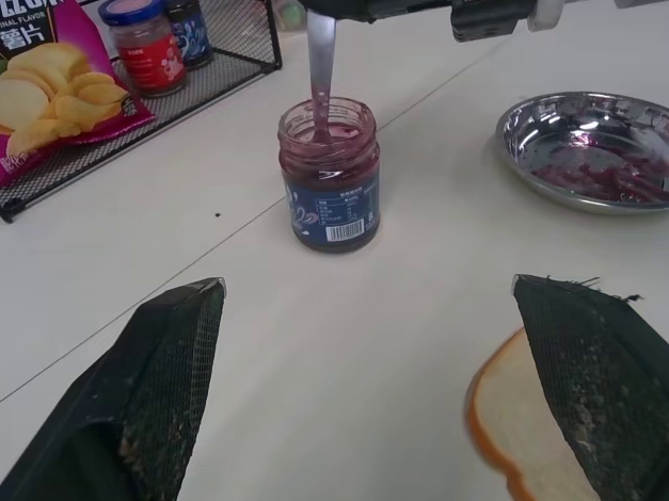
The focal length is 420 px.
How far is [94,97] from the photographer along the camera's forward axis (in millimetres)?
343

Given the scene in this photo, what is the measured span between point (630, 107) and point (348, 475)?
0.33 m

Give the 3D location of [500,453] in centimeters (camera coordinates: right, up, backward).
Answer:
(6.9, -8.4, -17.2)

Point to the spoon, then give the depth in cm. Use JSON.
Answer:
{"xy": [320, 70], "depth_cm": 22.3}

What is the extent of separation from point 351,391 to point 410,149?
0.21m

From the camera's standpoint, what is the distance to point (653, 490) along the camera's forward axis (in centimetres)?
6.0

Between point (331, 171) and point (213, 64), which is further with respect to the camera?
point (213, 64)

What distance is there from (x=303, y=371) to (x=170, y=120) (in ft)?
0.95

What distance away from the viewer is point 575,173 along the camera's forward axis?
0.969 ft

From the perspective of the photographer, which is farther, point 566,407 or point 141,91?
point 141,91

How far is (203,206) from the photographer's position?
0.31m

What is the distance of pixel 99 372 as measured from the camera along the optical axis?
62 millimetres

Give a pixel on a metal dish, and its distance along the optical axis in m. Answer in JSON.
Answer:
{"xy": [592, 150], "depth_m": 0.310}

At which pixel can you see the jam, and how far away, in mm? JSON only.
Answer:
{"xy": [328, 143], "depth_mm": 222}

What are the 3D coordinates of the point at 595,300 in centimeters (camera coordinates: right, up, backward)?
(4.7, -0.9, -7.4)

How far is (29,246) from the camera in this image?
29.9 centimetres

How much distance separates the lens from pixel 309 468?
18.2cm

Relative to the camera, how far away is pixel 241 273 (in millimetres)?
265

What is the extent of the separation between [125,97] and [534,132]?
342 millimetres

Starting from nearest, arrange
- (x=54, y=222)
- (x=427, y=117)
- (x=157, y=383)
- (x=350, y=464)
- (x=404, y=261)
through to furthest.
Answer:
(x=157, y=383) < (x=350, y=464) < (x=404, y=261) < (x=54, y=222) < (x=427, y=117)
